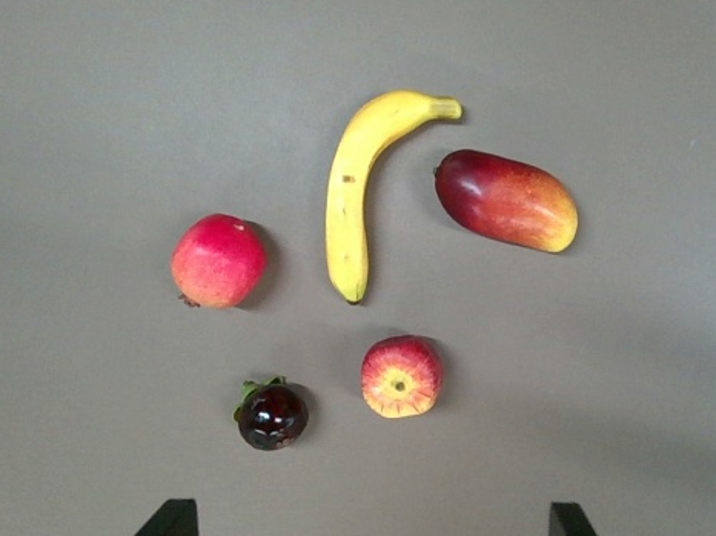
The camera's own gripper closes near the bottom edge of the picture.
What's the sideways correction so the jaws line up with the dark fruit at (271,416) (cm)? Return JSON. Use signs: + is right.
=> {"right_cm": -11}
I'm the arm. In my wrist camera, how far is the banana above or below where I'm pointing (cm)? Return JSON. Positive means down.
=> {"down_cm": -19}
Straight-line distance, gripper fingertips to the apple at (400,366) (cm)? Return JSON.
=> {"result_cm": 32}
